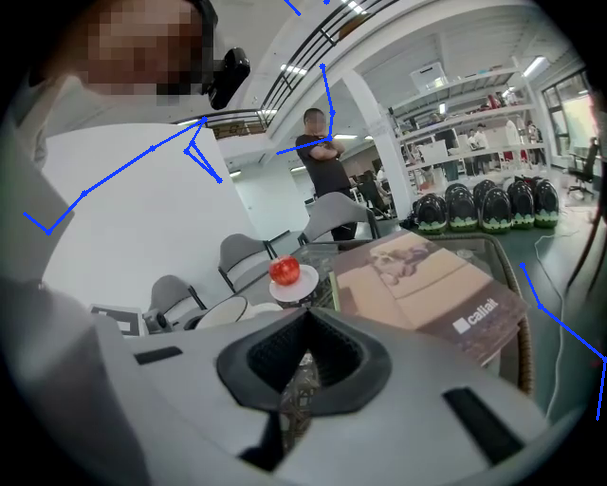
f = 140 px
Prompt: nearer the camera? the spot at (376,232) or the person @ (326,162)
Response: the spot at (376,232)

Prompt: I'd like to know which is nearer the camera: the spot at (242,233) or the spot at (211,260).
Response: the spot at (211,260)

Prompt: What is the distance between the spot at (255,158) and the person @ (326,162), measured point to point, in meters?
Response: 3.30 m

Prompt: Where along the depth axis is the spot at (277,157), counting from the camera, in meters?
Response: 4.28 m

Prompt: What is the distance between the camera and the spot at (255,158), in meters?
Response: 3.55 m

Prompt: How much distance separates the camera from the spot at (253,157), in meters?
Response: 3.23 m

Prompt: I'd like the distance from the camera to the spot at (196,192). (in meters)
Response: 1.13 m

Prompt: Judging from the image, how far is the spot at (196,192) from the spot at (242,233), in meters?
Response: 0.61 m

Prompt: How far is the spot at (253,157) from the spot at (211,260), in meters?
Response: 3.11 m

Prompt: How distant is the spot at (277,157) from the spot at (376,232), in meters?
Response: 4.59 m

